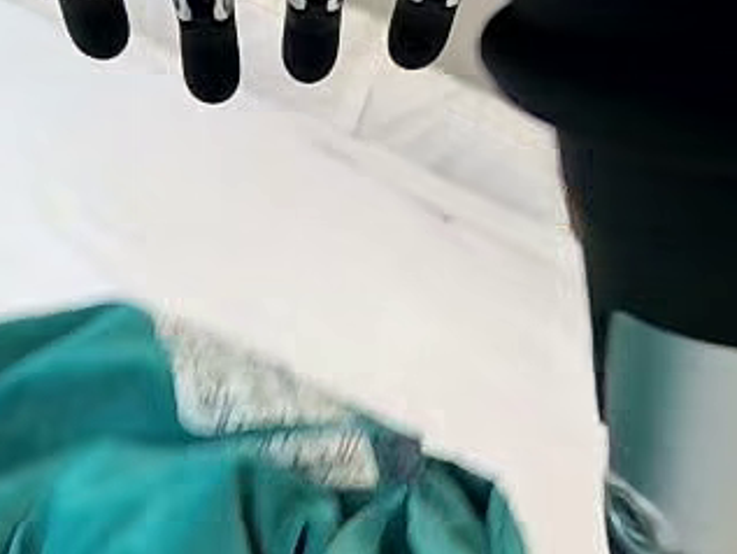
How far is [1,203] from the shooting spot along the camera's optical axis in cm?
41.7

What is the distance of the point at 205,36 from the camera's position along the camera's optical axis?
16.5cm

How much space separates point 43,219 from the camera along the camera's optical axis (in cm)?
42.6

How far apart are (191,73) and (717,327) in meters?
0.146

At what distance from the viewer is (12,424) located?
0.653 ft

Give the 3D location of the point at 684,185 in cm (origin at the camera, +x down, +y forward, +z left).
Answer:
(-0.7, 5.9, -2.5)

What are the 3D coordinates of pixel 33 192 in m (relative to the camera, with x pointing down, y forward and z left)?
(-0.055, 0.457, 0.219)

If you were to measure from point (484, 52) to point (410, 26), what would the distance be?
4.69 inches

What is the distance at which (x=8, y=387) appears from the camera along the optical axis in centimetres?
20.4

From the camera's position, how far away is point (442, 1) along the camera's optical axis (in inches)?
6.50

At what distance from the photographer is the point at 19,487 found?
168 millimetres

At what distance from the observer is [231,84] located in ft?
0.616

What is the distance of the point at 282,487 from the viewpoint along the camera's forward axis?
0.571 feet

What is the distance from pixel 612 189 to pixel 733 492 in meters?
0.032

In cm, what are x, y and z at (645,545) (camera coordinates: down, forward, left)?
(2.8, 8.3, -2.9)

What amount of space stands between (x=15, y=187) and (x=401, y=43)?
1.171 ft
